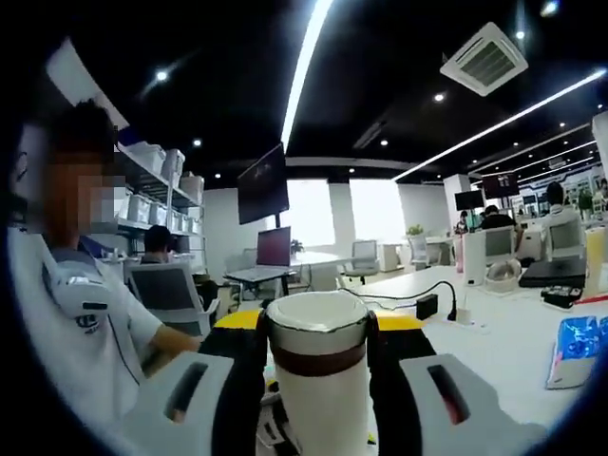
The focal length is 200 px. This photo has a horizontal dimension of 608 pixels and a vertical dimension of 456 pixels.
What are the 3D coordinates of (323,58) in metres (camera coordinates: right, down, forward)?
(0.101, -1.905, 1.758)

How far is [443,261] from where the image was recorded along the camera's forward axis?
3063 millimetres

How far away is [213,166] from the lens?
3715 millimetres

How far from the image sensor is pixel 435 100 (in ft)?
7.617

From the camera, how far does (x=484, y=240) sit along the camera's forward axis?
623 millimetres

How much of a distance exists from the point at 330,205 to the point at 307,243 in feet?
3.728

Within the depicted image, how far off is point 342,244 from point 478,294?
4.441 m

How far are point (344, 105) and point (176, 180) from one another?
264.3cm

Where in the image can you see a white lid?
(319, 318)

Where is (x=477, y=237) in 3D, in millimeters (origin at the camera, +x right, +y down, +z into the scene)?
(665, 65, 620)

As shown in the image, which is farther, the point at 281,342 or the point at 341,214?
the point at 341,214

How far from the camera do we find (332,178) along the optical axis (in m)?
5.231

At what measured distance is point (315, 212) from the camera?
4912mm

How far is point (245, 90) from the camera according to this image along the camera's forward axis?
6.914 feet

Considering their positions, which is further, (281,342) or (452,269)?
(452,269)

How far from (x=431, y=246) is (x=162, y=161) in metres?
4.186

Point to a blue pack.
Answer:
(575, 346)

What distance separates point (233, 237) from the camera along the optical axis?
435.9cm

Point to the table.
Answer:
[504, 332]
